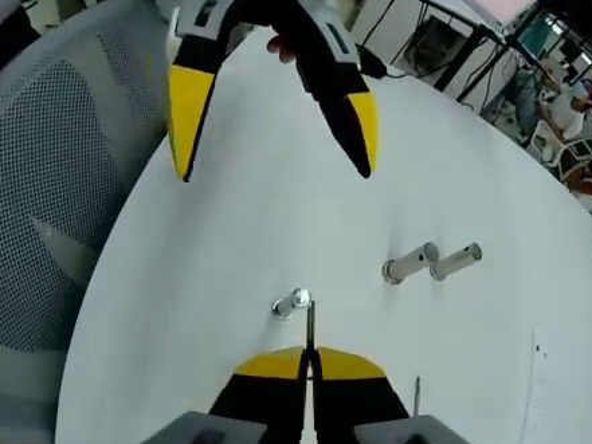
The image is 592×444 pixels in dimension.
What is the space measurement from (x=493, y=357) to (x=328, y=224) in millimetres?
279

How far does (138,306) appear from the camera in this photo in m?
0.204

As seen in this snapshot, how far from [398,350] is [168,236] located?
24.3 cm

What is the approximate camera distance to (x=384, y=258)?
0.285 metres

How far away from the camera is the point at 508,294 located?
0.315 metres

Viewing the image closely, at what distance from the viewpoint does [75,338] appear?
17.3 cm

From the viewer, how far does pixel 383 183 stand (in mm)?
329

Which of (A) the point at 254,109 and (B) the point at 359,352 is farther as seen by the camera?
(A) the point at 254,109

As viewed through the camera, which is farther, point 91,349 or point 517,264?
point 517,264

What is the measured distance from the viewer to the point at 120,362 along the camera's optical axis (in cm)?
17.9

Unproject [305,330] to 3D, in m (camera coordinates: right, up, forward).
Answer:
(0.008, -0.094, 0.233)

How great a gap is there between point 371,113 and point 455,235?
0.256 m

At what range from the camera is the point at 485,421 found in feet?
0.737

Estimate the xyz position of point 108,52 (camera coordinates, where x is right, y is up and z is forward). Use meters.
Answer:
(-0.182, 0.164, 0.191)

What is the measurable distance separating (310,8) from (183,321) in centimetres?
24.9

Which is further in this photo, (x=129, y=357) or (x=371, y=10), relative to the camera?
(x=371, y=10)

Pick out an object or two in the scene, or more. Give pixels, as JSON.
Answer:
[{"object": "thin grey wire cotter pin", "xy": [309, 326]}]

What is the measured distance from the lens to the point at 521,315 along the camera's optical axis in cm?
30.7
